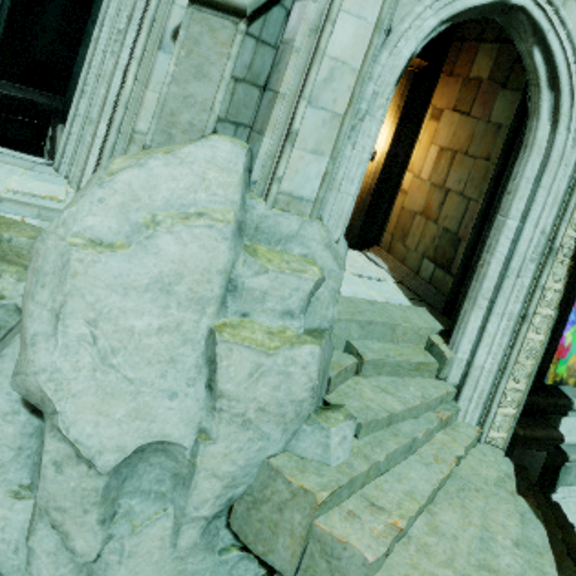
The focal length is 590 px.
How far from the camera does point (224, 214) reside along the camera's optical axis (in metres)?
5.65

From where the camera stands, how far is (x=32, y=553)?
6.19 metres

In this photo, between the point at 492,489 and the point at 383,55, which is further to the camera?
the point at 492,489

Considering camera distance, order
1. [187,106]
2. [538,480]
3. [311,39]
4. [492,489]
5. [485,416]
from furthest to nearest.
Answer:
[538,480] → [485,416] → [492,489] → [187,106] → [311,39]

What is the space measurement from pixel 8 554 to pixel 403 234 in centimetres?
824

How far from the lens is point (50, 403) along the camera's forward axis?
530 cm

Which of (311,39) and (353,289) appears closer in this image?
(311,39)

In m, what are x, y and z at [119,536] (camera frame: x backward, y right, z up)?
(-5.94, -1.40, -2.10)

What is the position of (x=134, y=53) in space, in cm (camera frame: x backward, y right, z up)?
(-656, -170, 264)

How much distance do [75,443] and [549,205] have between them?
616 centimetres

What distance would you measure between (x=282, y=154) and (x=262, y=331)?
5.78 ft

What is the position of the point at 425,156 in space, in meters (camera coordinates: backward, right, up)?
(-11.83, 2.89, 2.78)

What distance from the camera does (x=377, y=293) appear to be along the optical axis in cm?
1034

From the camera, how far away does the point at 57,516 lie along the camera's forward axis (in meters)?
5.80

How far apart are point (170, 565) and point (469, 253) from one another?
587 centimetres

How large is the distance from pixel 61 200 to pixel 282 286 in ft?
17.8

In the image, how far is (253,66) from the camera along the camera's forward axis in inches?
242

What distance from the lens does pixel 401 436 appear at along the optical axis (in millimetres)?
7201

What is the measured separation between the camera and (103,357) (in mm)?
5366

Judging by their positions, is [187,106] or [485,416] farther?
[485,416]

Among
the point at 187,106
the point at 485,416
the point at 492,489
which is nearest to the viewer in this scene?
the point at 187,106

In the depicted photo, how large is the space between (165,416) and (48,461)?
0.94m

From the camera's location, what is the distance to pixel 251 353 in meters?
5.55
